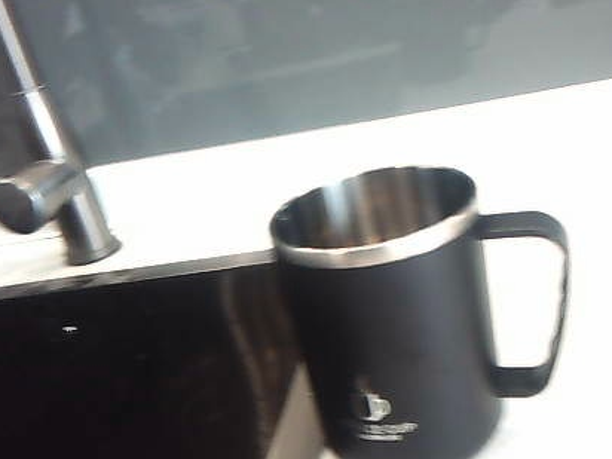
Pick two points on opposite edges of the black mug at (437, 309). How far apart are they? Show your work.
True size ≈ 12.3 cm
Endpoints: (396, 168), (478, 447)
Size in pixels = sqrt((478 - 396)^2 + (447 - 168)^2) = 291 px
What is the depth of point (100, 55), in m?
0.579
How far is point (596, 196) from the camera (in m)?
0.497
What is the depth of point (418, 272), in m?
0.231
